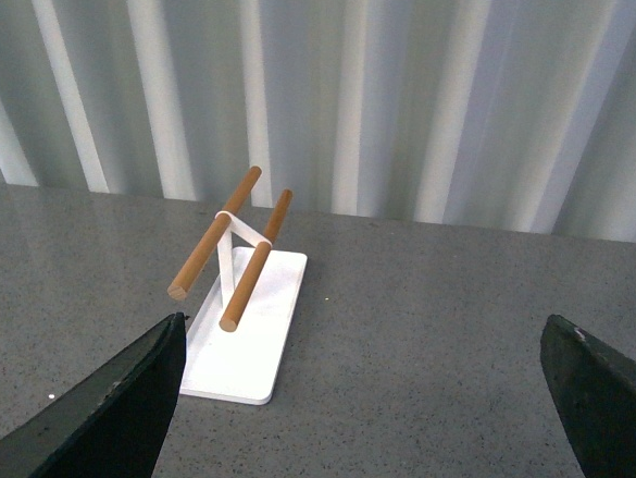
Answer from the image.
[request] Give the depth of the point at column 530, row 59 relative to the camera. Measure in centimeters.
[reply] 60.1
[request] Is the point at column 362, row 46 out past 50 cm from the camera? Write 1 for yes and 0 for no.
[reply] 1
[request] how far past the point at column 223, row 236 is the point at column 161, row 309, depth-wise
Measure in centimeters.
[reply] 7.3
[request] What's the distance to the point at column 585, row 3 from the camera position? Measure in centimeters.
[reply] 54.8
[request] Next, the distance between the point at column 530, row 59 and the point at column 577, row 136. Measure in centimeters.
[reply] 13.6
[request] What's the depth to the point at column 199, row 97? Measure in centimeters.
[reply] 67.9
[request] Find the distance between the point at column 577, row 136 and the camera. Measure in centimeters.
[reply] 63.2
